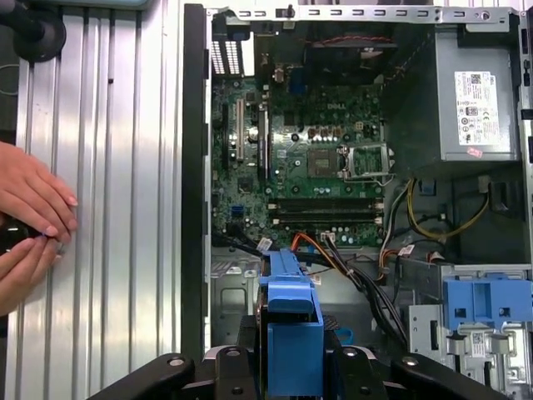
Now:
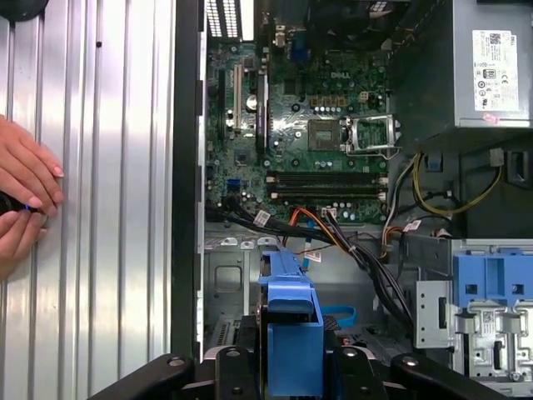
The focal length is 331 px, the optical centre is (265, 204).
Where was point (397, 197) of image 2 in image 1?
[393, 221]
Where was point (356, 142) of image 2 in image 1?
[353, 169]
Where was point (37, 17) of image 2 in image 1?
[54, 58]
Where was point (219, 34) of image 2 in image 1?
[222, 71]
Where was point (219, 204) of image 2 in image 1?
[224, 230]
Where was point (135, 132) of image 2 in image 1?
[144, 162]
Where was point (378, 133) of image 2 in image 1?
[373, 160]
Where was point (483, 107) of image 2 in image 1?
[467, 142]
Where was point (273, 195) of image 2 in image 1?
[275, 221]
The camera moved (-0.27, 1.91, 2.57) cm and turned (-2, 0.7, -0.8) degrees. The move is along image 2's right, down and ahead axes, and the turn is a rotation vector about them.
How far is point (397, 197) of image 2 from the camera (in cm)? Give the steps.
In image 1: (393, 221)
Lens distortion: small
Corrected for the turn = (393, 221) rotated by (2, -0.7, 0.8) degrees = (388, 211)
Parallax in y = 211 − 197 = 14 px
Pixels from centre = 211 − 204 = 7 px
Depth = (focal length × move down − pixels from centre × move ahead) ÷ parallax = (331 × 1.91 − 7 × 2.57) ÷ 14 = (632.21 − 17.99) ÷ 14 = 614.22 ÷ 14 = 43.9 cm
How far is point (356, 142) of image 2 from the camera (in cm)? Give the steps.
In image 1: (353, 169)
Lens distortion: small
Corrected for the turn = (353, 169) rotated by (2, -0.7, 0.8) degrees = (350, 159)
Parallax in y = 159 − 142 = 17 px
Pixels from centre = 159 − 204 = -45 px
Depth = (focal length × move down − pixels from centre × move ahead) ÷ parallax = (331 × 1.91 − (-45) × 2.57) ÷ 17 = (632.21 − (-115.65)) ÷ 17 = 747.86 ÷ 17 = 44.0 cm
